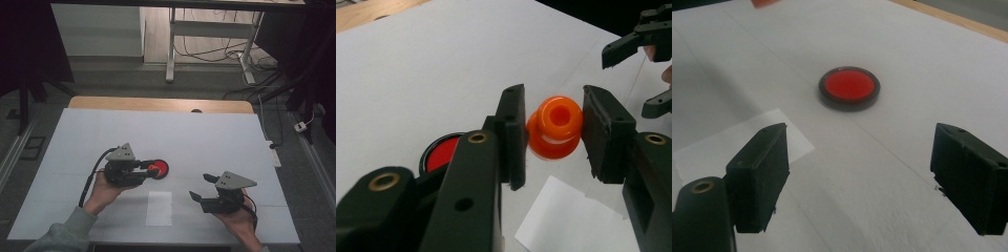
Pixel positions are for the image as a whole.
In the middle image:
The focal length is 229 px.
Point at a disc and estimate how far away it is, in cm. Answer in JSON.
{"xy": [441, 154], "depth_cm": 21.2}
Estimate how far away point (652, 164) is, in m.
0.066
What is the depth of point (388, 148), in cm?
21.8
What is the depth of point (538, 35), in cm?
40.6
